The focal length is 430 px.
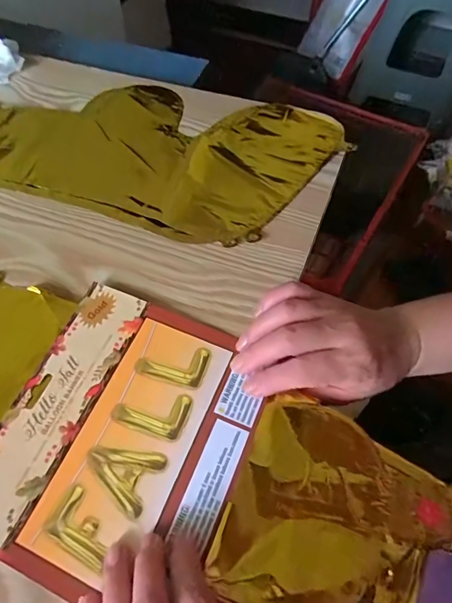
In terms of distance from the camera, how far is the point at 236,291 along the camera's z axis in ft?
1.166

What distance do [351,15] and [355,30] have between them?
55 millimetres

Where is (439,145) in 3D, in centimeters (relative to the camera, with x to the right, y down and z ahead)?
(38.7, -28.4, 81.0)

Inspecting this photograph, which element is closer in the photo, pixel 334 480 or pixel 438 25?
pixel 334 480

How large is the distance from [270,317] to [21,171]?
310 mm

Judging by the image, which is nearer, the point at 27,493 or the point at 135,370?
the point at 27,493

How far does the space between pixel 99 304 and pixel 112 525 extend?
160 millimetres

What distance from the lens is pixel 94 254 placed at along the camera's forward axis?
1.224 ft

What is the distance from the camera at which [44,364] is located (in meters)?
0.313

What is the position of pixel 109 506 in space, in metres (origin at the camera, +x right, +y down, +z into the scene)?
(-0.074, 0.128, 0.266)

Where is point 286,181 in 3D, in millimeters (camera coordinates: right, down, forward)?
(58, -116, 419)

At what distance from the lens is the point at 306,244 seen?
38.1cm

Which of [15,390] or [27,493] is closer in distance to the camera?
[27,493]

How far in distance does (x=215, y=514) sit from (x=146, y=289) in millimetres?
176

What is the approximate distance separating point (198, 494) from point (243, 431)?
0.160 feet

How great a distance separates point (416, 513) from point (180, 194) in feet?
1.042

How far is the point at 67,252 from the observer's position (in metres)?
0.374

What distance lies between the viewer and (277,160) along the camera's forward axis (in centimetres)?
43.1

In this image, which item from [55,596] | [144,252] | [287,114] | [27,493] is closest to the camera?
[55,596]

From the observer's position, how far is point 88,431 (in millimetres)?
288

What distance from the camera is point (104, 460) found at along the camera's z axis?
0.915ft

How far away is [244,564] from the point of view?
0.837 ft

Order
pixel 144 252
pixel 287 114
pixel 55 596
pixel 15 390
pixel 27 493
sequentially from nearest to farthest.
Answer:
pixel 55 596, pixel 27 493, pixel 15 390, pixel 144 252, pixel 287 114
